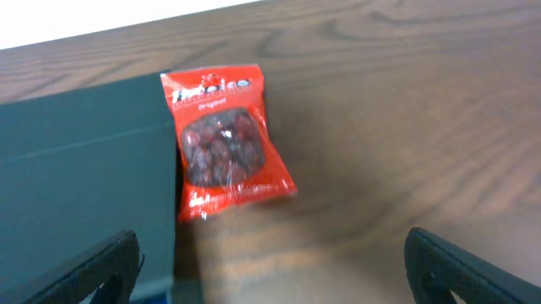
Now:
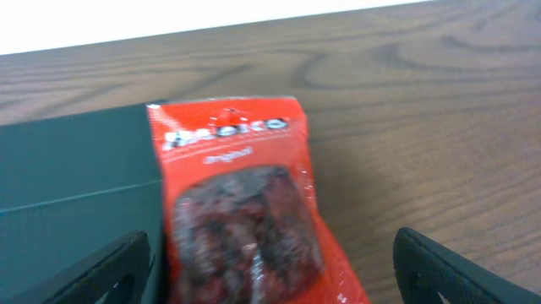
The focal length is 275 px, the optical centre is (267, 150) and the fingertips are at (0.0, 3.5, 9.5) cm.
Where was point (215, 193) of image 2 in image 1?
[204, 125]
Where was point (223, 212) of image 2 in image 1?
[209, 135]
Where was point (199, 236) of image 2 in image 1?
[197, 149]
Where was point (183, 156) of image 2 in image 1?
[184, 105]
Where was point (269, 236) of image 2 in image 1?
[236, 147]
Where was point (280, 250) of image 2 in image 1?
[242, 155]
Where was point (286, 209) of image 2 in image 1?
[246, 133]
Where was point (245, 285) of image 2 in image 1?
[224, 173]
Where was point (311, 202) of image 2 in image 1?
[262, 128]
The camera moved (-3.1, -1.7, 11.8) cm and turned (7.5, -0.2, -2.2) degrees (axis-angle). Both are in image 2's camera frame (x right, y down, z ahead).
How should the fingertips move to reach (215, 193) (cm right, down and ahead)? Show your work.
Match in image 1: (204, 125)
Lens distortion: small, but the parallax is too slight for a reliable depth
Estimated depth ≈ 16.3 cm
Right of the camera = (x − centre x) × depth ÷ focal length = (215 − 267) × 16.3 ÷ 275 = -3.1 cm
Down from the camera = (y − centre y) × depth ÷ focal length = (193 − 150) × 16.3 ÷ 275 = 2.5 cm
Offset = (right, down, depth) − fingertips = (-3.1, 2.5, 16.3) − (0.0, 3.5, 9.5) = (-3.1, -1.0, 6.8) cm
Is that point where the fingertips would close? no
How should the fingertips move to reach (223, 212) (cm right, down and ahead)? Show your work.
Match in image 1: (209, 135)
Lens distortion: small
Without the rotation = (209, 135) rotated by (-7.5, 0.2, 2.2) degrees = (210, 169)
Shift in y = 169 − 212 = -43 px
Pixels from centre = 169 − 150 = 19 px
Depth = (focal length × move down − pixels from centre × move ahead) ÷ shift = (275 × (-1.7) − 19 × 11.8) ÷ (-43) = (-467.5 − 224.2) ÷ (-43) = -691.7 ÷ (-43) = 16.1 cm
Right of the camera = (x − centre x) × depth ÷ focal length = (223 − 267) × 16.1 ÷ 275 = -2.6 cm
Down from the camera = (y − centre y) × depth ÷ focal length = (212 − 150) × 16.1 ÷ 275 = 3.6 cm
Offset = (right, down, depth) − fingertips = (-2.6, 3.6, 16.1) − (0.0, 3.5, 9.5) = (-2.6, 0.1, 6.6) cm
Is that point where the fingertips would close? no
